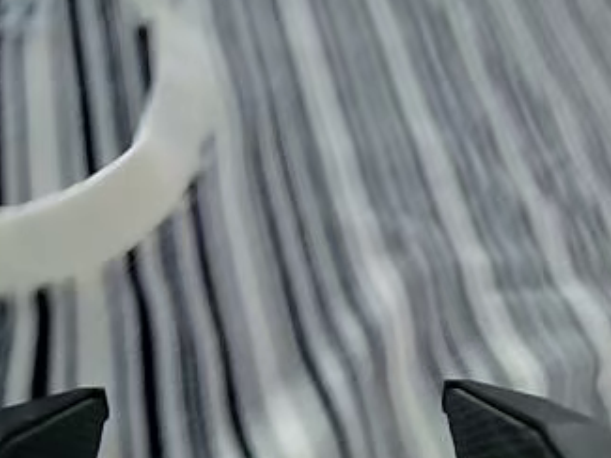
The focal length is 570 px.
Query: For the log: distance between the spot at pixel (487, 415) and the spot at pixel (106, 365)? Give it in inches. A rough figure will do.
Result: approx 4 inches
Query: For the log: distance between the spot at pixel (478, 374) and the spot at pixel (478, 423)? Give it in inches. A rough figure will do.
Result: approx 4 inches
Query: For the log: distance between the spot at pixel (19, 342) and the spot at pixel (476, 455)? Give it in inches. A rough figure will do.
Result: approx 4 inches
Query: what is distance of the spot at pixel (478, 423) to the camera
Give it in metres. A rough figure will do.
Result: That's 0.08 metres.
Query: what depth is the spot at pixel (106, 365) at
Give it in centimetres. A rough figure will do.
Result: 13 centimetres or so.
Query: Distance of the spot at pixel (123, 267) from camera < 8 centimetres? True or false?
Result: False.
